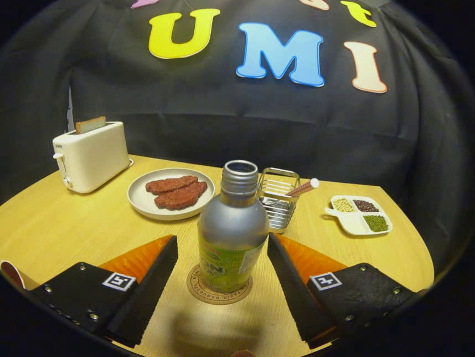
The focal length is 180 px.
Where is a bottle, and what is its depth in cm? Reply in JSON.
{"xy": [232, 227], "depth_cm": 11.8}
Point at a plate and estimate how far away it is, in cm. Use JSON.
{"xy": [141, 199], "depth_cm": 36.9}
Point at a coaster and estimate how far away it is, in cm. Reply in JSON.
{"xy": [217, 297], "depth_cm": 17.3}
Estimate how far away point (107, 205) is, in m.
0.35
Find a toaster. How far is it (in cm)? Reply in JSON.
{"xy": [91, 154], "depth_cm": 38.2}
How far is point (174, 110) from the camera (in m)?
0.66
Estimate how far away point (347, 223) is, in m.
0.29
